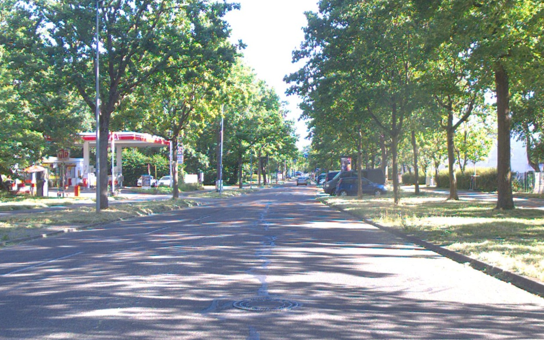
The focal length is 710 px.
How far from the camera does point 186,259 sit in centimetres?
1292

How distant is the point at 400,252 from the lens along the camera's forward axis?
14531mm

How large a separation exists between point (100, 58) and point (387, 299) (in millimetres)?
24813

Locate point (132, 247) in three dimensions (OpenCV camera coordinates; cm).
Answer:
(-315, 167, 1612)

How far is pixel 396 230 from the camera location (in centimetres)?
1979

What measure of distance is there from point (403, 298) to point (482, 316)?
1325 millimetres

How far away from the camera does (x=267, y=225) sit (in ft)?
70.9

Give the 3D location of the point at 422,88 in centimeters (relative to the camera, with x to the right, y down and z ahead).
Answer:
(646, -333, 3016)

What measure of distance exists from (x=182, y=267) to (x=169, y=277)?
1.17 meters

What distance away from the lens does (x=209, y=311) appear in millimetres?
7959

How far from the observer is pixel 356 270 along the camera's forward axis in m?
11.5

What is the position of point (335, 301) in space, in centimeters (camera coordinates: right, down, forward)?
(78, 154, 869)

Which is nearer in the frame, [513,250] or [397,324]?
[397,324]

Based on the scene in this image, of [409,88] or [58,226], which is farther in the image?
[409,88]

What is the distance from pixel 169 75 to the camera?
32440mm

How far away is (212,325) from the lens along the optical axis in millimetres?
7319

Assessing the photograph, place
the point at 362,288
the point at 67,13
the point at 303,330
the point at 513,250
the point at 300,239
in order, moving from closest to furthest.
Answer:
1. the point at 303,330
2. the point at 362,288
3. the point at 513,250
4. the point at 300,239
5. the point at 67,13

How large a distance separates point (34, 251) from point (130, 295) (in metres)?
8.26

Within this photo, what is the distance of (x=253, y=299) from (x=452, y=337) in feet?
8.92

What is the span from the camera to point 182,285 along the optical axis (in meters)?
9.91

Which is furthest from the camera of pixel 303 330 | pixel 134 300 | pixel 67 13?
pixel 67 13

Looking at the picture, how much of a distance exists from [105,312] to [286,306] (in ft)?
6.76
